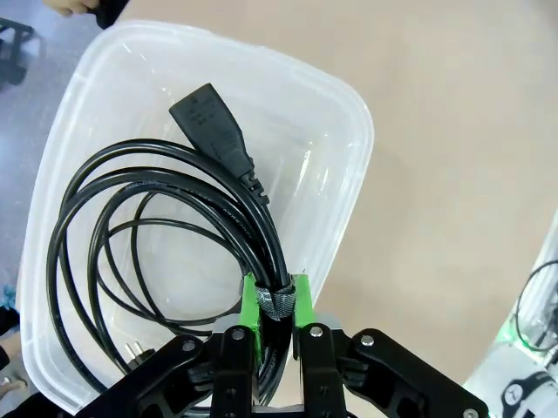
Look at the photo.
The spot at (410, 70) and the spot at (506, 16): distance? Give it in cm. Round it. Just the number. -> 20
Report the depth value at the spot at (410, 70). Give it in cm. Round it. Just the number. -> 29
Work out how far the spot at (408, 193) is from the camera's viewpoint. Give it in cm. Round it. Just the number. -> 30
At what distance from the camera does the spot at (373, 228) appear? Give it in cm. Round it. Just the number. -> 31
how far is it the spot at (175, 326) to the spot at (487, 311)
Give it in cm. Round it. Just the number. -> 37
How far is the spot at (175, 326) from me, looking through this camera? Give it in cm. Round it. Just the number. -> 29
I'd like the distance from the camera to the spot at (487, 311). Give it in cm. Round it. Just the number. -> 32
